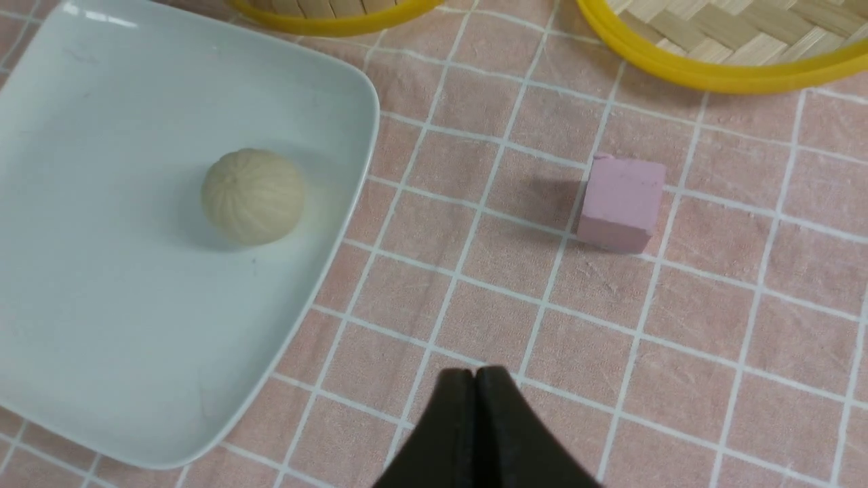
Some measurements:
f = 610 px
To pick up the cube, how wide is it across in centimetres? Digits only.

3.4

